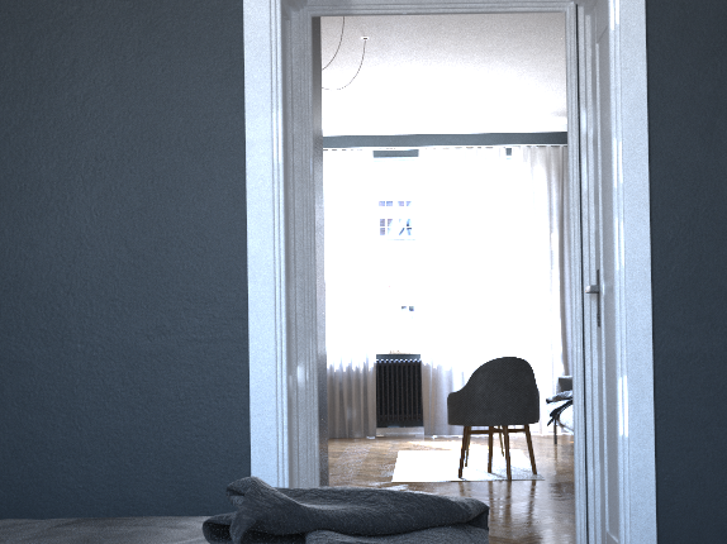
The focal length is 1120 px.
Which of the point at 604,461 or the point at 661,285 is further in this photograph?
the point at 604,461

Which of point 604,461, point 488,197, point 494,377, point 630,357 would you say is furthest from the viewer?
point 488,197

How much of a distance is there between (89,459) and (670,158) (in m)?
1.92

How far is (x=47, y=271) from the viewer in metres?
3.36

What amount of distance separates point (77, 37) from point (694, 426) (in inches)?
84.4

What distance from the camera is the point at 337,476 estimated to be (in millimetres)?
7698

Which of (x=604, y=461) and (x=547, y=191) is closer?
(x=604, y=461)

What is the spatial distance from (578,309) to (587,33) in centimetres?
103

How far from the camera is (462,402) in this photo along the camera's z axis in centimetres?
735

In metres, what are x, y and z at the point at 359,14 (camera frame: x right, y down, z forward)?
(-0.01, -0.98, 4.33)

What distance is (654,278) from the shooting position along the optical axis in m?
3.26

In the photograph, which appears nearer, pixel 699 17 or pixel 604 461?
pixel 699 17

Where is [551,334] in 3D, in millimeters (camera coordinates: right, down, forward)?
(1804, 600, 10668)

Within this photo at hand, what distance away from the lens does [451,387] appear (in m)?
10.7

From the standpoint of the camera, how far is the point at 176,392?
131 inches

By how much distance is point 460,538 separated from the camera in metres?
1.90

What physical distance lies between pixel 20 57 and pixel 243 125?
0.68 metres

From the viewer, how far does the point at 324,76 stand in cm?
887

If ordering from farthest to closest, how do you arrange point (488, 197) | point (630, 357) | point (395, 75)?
1. point (488, 197)
2. point (395, 75)
3. point (630, 357)

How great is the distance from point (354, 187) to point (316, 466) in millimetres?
6826

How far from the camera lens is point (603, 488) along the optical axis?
157 inches

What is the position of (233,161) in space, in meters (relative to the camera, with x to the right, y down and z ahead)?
(-0.38, -0.32, 3.35)

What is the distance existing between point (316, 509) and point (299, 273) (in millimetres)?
2549
